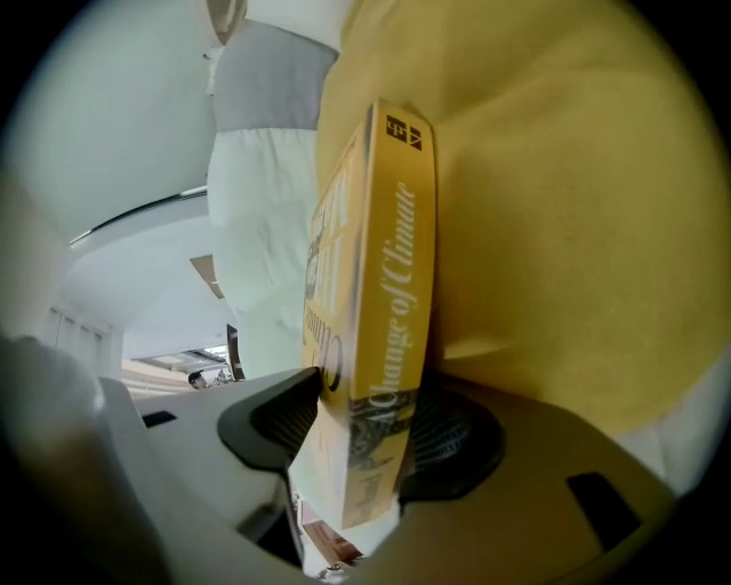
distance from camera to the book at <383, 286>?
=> Roughly 54mm.
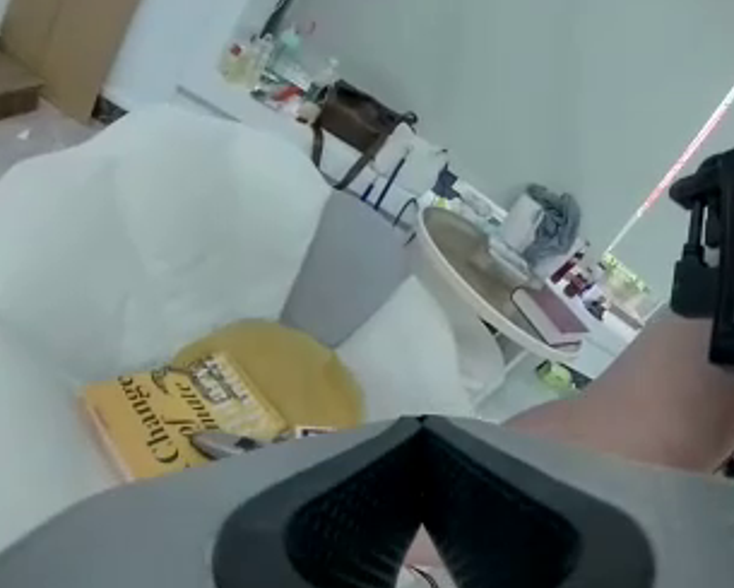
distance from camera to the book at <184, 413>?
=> Roughly 447mm.
